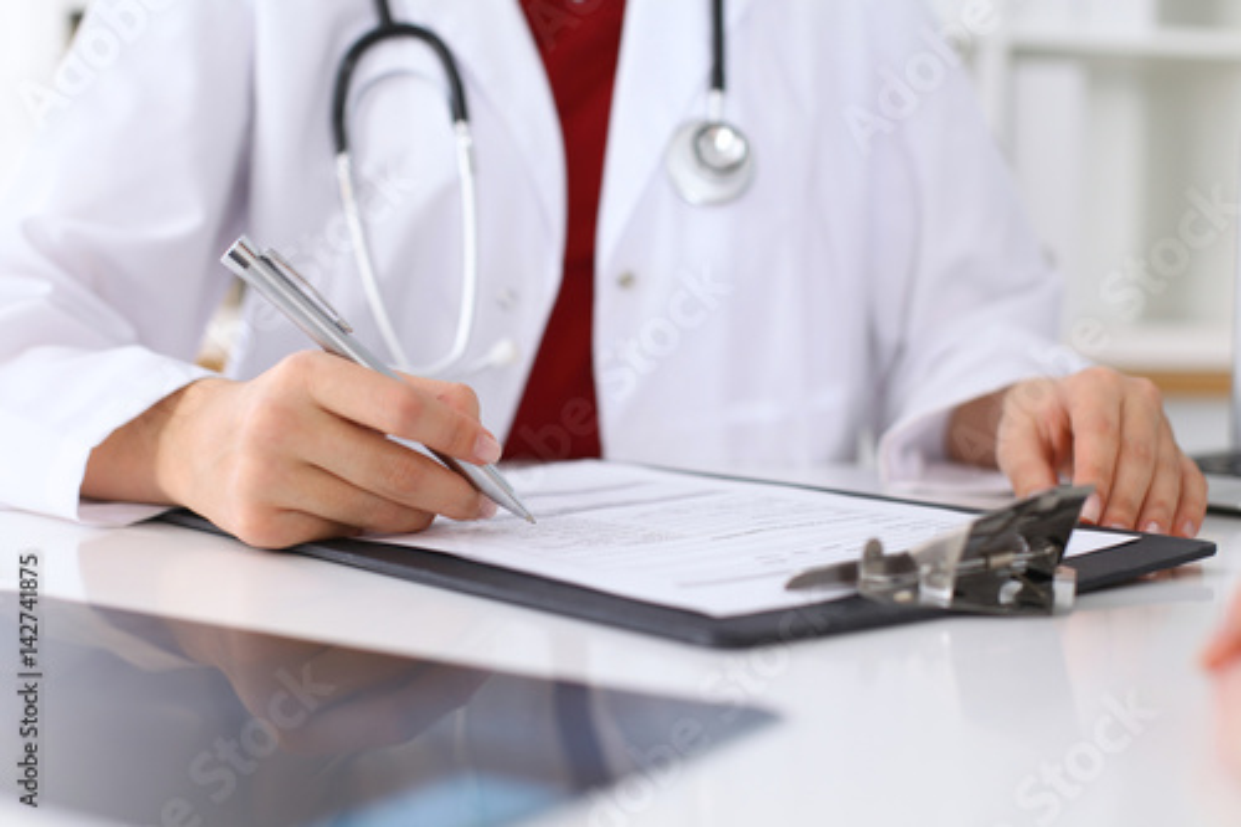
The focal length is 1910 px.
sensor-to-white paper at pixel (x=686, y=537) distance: 63.8 cm
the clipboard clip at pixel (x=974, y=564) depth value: 57.6 cm
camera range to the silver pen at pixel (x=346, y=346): 65.1 cm
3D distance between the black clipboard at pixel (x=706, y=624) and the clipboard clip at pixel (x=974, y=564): 9.5 cm
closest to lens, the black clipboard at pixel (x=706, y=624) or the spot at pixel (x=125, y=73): The black clipboard at pixel (x=706, y=624)
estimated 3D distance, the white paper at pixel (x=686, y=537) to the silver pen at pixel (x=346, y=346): 13.3 cm
